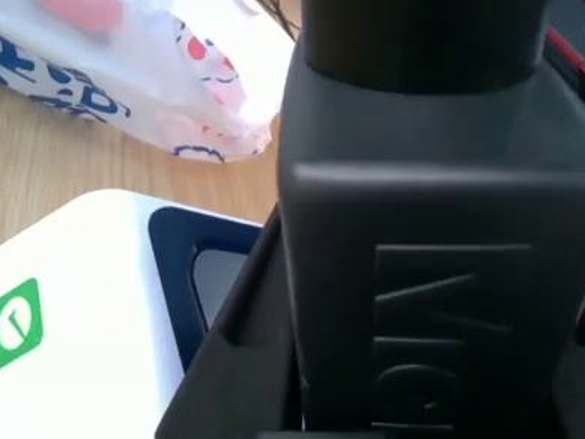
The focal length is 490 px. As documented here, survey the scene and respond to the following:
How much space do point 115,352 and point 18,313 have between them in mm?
31

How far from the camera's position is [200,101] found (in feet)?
0.799

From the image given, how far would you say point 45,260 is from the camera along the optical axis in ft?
0.417

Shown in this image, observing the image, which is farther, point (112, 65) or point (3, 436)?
point (112, 65)

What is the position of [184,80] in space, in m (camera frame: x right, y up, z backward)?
(-0.048, 0.063, -0.227)

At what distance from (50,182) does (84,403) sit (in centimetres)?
11.6

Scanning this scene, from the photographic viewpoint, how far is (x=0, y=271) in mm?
133

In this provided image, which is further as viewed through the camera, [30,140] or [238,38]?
[238,38]

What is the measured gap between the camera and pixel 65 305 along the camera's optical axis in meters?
0.120

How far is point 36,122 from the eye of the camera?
21.2 centimetres

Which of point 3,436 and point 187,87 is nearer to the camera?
point 3,436

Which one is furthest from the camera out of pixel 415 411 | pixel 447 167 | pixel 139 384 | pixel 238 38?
pixel 238 38

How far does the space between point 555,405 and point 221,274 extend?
10.1 centimetres

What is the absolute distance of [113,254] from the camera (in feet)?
0.399

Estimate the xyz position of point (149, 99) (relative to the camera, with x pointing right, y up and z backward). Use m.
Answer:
(-0.061, 0.052, -0.223)

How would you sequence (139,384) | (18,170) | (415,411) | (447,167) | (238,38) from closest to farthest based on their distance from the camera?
(447,167), (415,411), (139,384), (18,170), (238,38)

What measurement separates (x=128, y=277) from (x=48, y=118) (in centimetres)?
13.2

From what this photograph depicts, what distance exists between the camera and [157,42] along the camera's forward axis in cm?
20.5

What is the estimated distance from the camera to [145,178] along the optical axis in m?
0.248

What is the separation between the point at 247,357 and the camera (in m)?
0.078

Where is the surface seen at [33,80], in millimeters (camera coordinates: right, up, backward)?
(-96, 53, -198)

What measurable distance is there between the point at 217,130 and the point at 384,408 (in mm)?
217

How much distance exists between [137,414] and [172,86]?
0.519 ft
